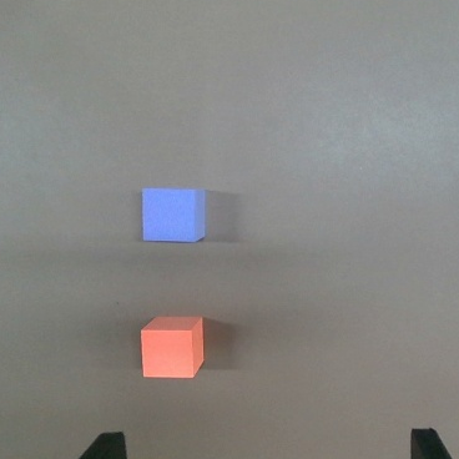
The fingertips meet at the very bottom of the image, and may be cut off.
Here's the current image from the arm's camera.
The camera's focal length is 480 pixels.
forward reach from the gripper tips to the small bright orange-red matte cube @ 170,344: 16.2 inches.
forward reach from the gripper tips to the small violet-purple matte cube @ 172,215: 15.8 inches.
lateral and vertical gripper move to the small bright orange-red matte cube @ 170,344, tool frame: 5.6 inches left and 3.4 inches down.
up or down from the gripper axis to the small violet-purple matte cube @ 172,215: Up.
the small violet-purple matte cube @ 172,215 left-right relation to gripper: Left.
